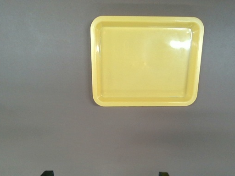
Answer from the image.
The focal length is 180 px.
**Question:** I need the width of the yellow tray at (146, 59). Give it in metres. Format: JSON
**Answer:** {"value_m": 0.335}

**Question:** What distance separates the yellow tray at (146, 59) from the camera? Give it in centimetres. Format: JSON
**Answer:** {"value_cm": 56.3}

